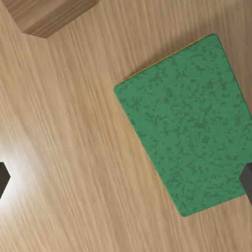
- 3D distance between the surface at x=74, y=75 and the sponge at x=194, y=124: 9cm
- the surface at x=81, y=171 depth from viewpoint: 19cm
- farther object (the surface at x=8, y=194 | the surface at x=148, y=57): the surface at x=8, y=194
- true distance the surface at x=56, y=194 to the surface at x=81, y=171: 3cm
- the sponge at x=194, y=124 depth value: 15cm
